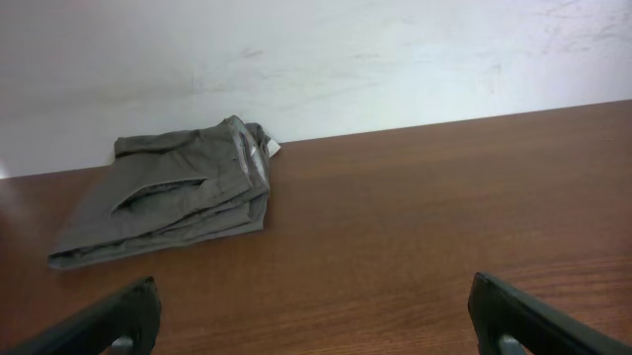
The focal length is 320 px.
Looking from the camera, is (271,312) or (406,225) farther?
(406,225)

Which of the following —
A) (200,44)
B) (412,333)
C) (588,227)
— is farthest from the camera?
(200,44)

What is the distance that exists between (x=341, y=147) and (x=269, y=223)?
0.769ft

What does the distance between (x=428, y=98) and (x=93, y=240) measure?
0.582 meters

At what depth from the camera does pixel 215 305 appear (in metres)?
0.307

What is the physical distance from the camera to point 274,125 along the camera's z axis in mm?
614

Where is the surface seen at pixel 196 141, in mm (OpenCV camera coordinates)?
(-203, -62, 538)

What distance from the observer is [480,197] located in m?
0.417

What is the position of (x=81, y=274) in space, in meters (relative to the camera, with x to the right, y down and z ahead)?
(-0.267, 0.110, 0.360)

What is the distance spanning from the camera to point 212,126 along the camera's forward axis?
602 millimetres

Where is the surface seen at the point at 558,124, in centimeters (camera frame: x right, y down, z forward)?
(44.9, -9.9, 58.9)

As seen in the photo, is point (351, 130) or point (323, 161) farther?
point (351, 130)

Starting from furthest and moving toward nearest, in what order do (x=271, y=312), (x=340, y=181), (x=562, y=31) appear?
(x=562, y=31) → (x=340, y=181) → (x=271, y=312)

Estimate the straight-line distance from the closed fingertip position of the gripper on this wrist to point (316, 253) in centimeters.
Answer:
26.5

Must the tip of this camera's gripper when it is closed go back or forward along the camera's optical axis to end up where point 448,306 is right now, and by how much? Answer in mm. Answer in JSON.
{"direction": "forward", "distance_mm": 187}

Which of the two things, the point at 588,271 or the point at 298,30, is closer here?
the point at 588,271

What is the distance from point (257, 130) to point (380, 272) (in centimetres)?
36.5

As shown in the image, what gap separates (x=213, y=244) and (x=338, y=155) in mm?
266

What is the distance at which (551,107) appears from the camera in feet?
2.149

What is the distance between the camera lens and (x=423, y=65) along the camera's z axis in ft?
1.930

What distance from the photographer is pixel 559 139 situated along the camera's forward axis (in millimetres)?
539

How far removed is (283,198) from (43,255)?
309 mm

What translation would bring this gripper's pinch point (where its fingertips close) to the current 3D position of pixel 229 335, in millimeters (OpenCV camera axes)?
(-75, 103, 182)

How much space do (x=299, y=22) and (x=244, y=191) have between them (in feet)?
1.015

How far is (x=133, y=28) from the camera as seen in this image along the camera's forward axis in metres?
0.511

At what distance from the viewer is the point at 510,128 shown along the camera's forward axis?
592 millimetres

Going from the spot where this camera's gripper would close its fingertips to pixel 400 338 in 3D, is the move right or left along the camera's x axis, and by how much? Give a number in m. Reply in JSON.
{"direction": "right", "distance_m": 0.069}
